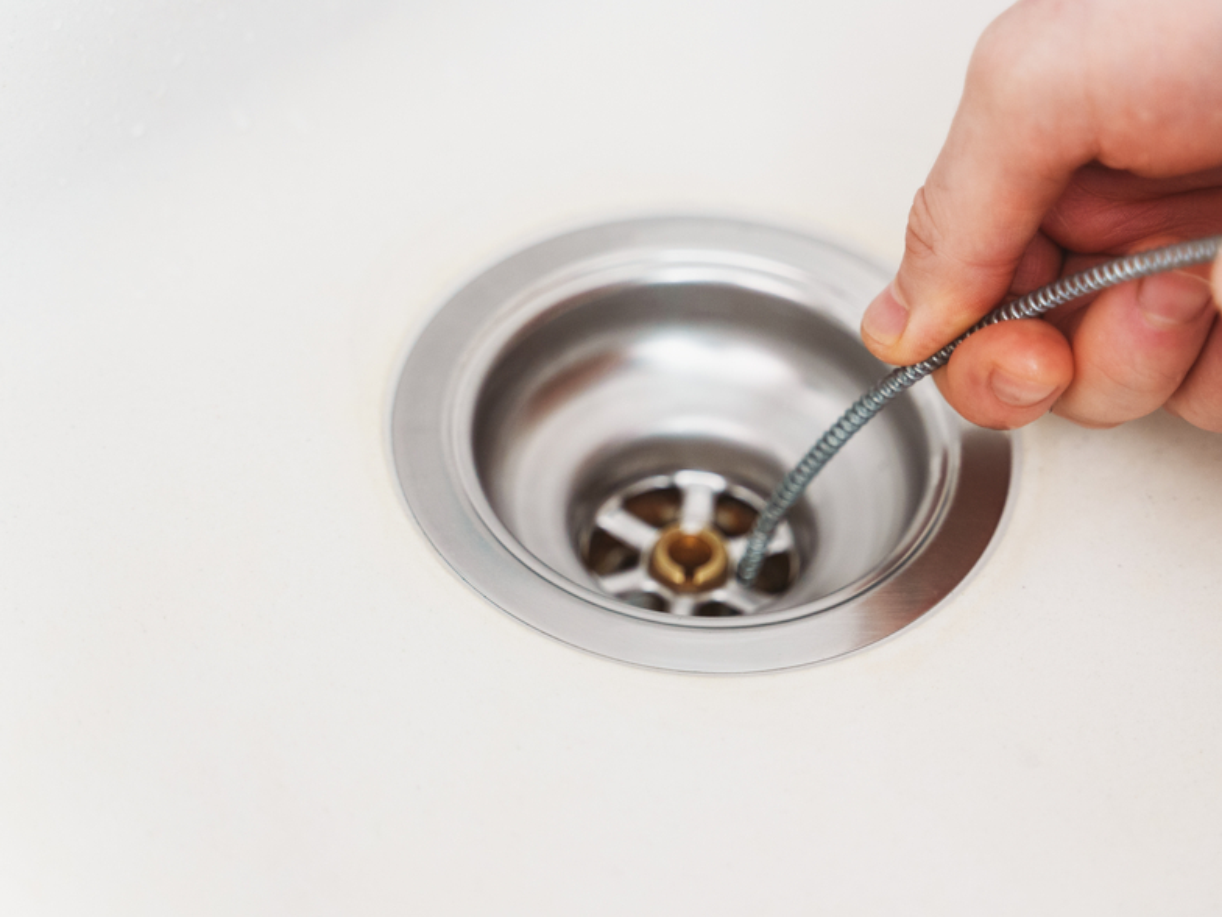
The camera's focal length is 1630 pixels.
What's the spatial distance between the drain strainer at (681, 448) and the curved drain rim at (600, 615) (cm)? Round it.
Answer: 8
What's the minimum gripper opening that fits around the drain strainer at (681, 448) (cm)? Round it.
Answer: 11
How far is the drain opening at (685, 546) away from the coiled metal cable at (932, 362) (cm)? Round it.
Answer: 6
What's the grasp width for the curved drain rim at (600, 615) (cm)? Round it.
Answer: 10
